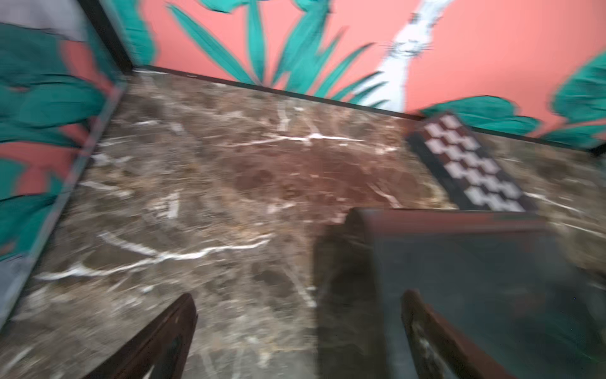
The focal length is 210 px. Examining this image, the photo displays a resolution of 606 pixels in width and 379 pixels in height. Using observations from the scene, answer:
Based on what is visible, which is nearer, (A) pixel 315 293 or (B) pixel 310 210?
(A) pixel 315 293

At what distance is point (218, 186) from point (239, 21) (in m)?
0.277

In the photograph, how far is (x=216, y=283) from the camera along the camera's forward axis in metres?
0.292

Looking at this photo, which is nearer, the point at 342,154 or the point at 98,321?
the point at 98,321

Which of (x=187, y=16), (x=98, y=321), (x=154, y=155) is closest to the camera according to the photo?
(x=98, y=321)

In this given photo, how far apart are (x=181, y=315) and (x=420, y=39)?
50.9 cm

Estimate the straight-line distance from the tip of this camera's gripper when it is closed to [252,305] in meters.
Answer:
0.229

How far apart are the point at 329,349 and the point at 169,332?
0.276m

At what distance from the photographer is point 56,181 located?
32.8 centimetres

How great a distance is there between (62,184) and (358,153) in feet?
1.667

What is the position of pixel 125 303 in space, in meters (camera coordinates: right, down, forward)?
(-0.215, 0.141, 0.265)

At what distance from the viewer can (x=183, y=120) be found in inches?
15.18

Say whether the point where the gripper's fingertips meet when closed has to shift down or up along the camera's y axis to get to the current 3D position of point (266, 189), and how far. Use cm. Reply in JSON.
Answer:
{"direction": "up", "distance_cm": 4.2}

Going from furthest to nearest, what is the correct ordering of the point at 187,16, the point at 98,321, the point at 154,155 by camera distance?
the point at 187,16 → the point at 154,155 → the point at 98,321

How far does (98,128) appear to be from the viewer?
35.4 centimetres

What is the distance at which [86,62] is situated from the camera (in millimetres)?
368

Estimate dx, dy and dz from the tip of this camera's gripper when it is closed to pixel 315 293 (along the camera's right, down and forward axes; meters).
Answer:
(0.026, 0.099, 0.214)

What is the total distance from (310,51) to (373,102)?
0.187 m

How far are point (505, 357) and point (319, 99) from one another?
1.444 feet

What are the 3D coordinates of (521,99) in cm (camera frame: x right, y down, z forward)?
(51.2, -17.9, 48.3)

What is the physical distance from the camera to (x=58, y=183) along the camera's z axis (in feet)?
1.089

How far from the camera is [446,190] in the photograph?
1.371 ft

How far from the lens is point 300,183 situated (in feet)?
1.235

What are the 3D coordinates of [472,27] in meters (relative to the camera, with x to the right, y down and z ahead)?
(0.307, -0.256, 0.371)

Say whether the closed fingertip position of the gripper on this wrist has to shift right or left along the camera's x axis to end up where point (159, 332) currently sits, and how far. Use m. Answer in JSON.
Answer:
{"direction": "left", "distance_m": 0.047}

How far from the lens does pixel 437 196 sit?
0.416m

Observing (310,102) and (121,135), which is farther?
(310,102)
